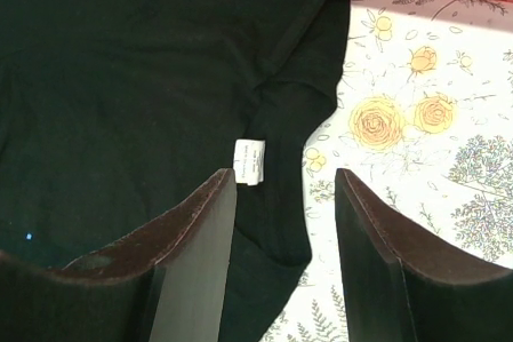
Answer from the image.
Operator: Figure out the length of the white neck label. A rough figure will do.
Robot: 3 cm
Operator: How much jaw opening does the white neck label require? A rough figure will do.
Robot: 2 cm
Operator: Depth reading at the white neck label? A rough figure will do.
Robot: 32 cm
